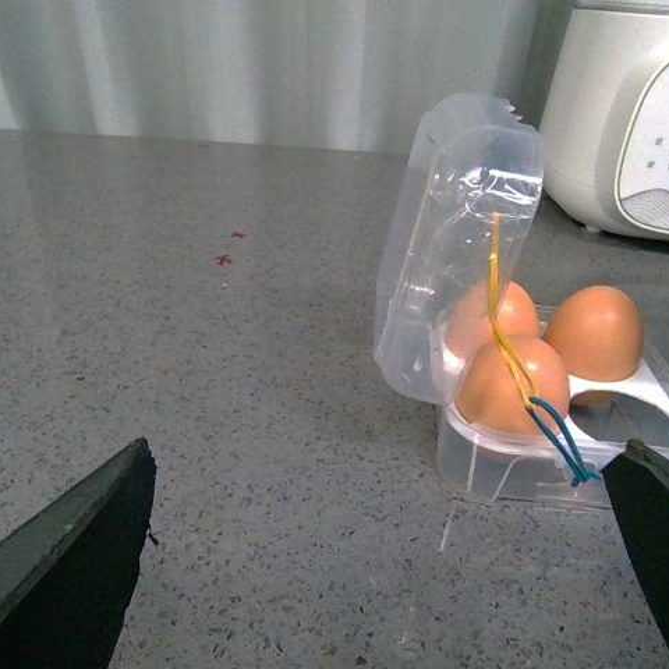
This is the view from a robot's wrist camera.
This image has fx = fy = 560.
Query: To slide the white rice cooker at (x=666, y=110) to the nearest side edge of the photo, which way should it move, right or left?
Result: Right.
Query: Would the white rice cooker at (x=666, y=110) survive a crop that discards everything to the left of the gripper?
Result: Yes.
